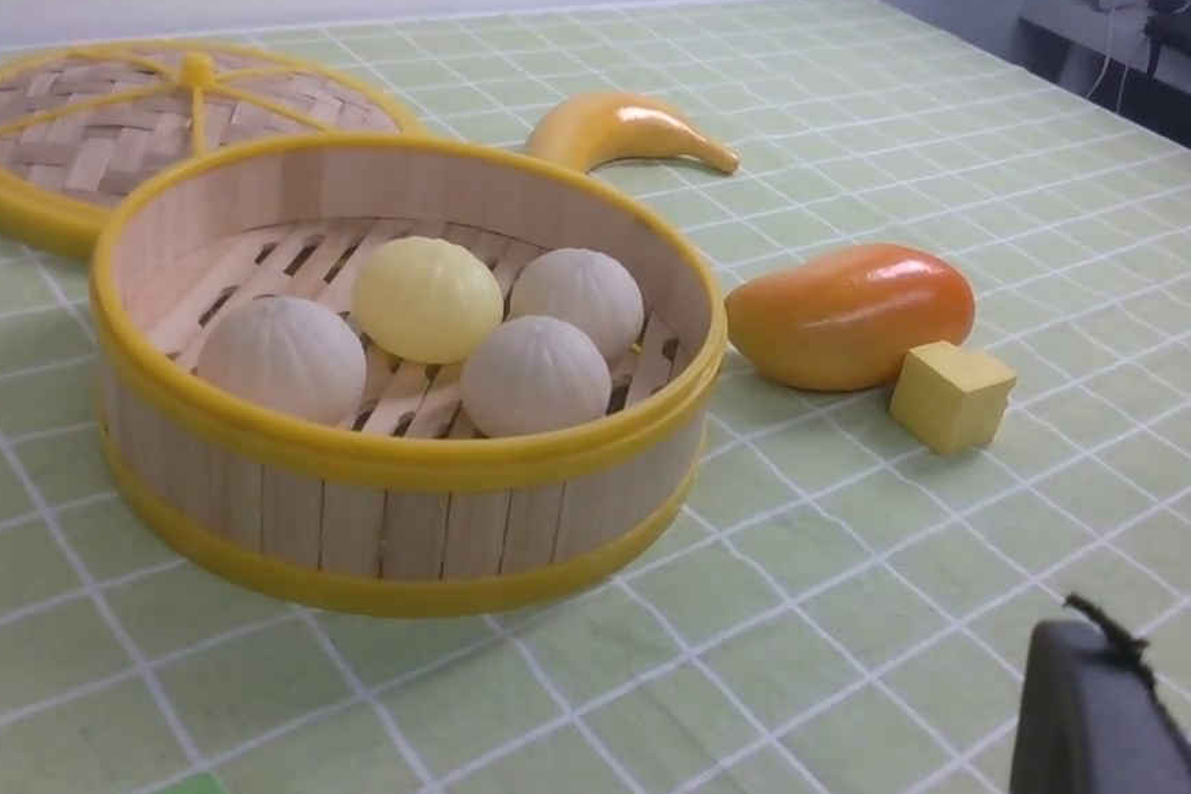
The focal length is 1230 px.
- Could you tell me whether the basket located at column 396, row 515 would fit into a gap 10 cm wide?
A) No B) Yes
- A
